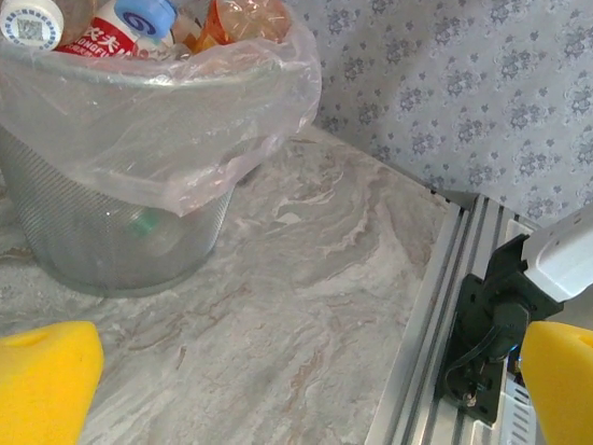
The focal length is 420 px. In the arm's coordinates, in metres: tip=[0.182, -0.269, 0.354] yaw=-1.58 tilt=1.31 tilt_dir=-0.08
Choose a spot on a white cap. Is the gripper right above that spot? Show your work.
White cap: pixel (32, 22)
Going straight down, the gripper lands: below the picture
Error right in the picture: about -0.150 m
Error up in the picture: about 0.187 m
Picture right, in the arm's axes = (cos(yaw), sin(yaw)) = (cos(-1.58), sin(-1.58)) = (-0.009, -1.000)
Picture up, in the arm's axes = (-sin(yaw), cos(yaw)) = (1.000, -0.009)
Move = error right * picture right + error up * picture up = -0.150 * (-0.009, -1.000) + 0.187 * (1.000, -0.009) = (0.188, 0.148) m
New position = tip + move = (0.182, -0.269) + (0.188, 0.148) = (0.370, -0.121) m
Distance to move = sqrt(0.188^2 + 0.148^2) = 0.239 m
Lined up (within 0.02 m)? 0.239 >= 0.02, so no
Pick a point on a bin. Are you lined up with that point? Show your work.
Bin: pixel (103, 245)
Going straight down, the gripper lands: below the picture
Error right in the picture: about -0.123 m
Error up in the picture: about 0.198 m
Picture right, in the arm's axes = (cos(yaw), sin(yaw)) = (cos(-1.58), sin(-1.58)) = (-0.009, -1.000)
Picture up, in the arm's axes = (-sin(yaw), cos(yaw)) = (1.000, -0.009)
Move = error right * picture right + error up * picture up = -0.123 * (-0.009, -1.000) + 0.198 * (1.000, -0.009) = (0.199, 0.121) m
New position = tip + move = (0.182, -0.269) + (0.199, 0.121) = (0.381, -0.148) m
Distance to move = sqrt(0.199^2 + 0.121^2) = 0.233 m
Lined up (within 0.02 m)? 0.233 >= 0.02, so no
